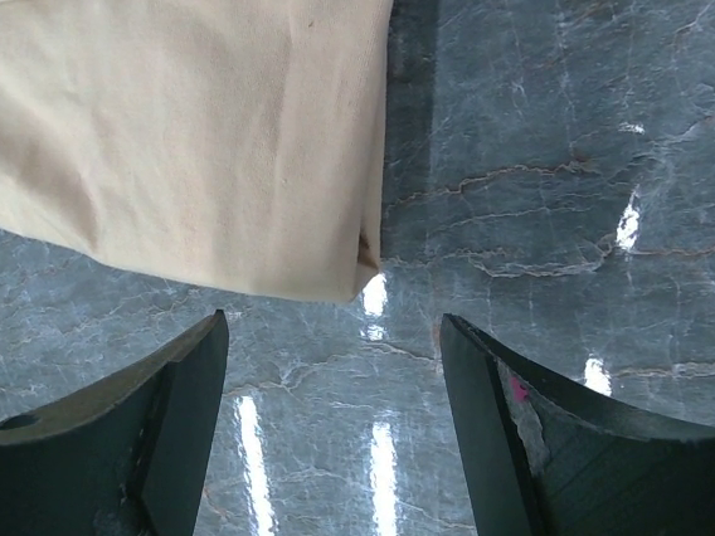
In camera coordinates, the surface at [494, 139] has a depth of 148mm.
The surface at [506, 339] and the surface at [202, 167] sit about 116mm from each other.
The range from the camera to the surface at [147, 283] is 221mm.
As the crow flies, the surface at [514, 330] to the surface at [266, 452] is 131mm.
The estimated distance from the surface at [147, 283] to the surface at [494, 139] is 161mm.
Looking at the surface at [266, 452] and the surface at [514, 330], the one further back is the surface at [266, 452].
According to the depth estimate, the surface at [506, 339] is 168mm from the camera.
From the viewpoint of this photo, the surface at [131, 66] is 157mm away.
